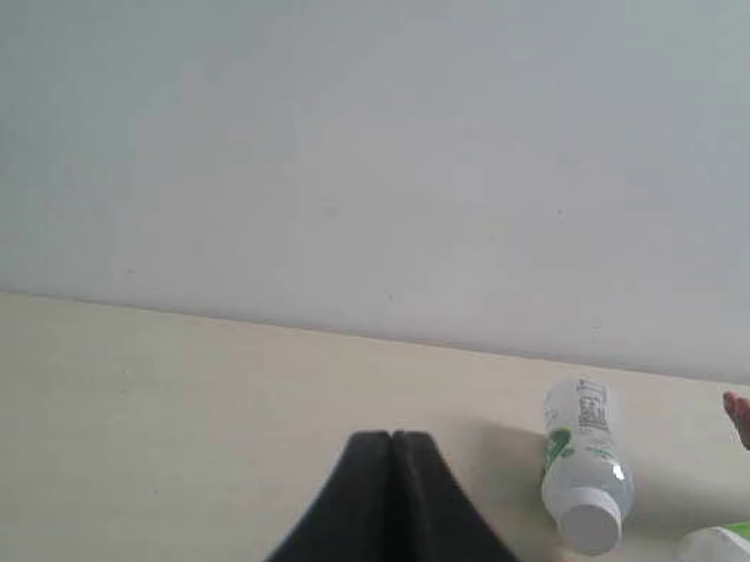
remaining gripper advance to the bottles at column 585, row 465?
About 29.9 centimetres, forward only.
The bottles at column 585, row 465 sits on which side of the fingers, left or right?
Right for the bottles at column 585, row 465.
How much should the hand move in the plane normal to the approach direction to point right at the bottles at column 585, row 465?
Shift 12.6 centimetres to the right and 19.7 centimetres down.
